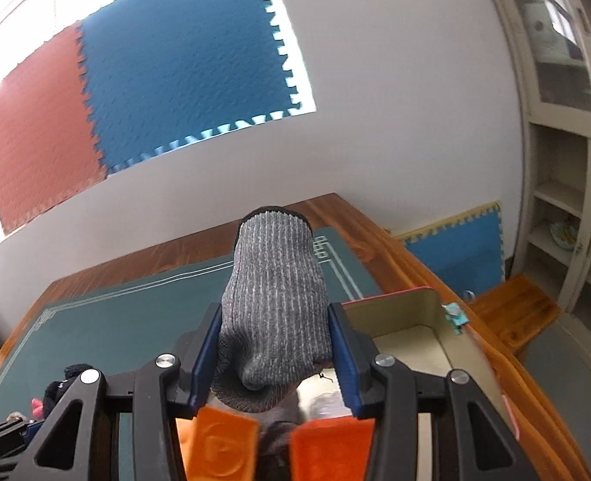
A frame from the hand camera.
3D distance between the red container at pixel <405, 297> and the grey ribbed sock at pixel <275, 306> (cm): 18.4
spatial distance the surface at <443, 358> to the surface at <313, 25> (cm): 73.8
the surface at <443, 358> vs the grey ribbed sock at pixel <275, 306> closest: grey ribbed sock at pixel <275, 306>
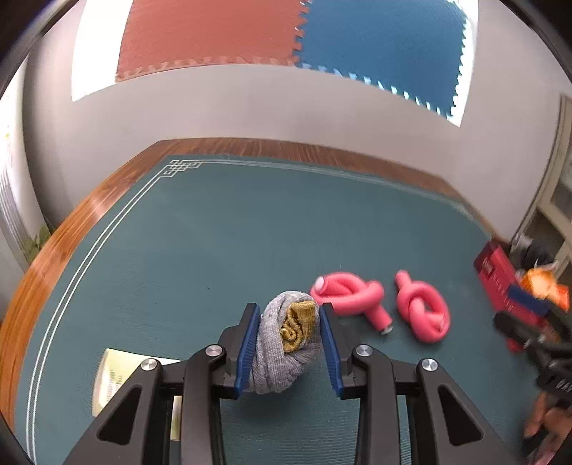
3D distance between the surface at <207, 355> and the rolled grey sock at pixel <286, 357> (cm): 4.3
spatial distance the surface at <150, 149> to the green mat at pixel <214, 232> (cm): 43.4
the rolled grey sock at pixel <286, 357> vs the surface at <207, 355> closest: surface at <207, 355>
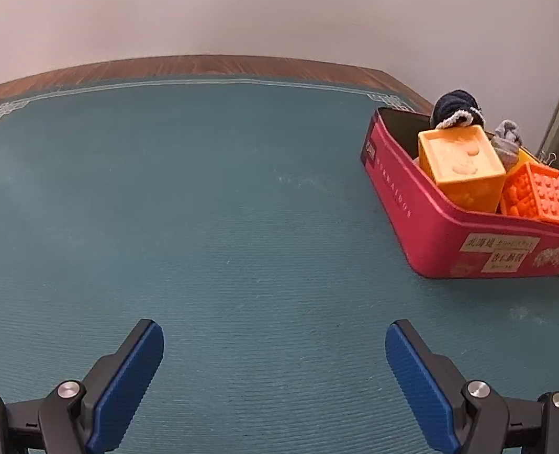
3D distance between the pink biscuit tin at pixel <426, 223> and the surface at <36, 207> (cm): 30.5
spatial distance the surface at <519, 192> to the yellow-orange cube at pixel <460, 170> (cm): 8.7
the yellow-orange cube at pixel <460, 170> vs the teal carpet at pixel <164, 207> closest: yellow-orange cube
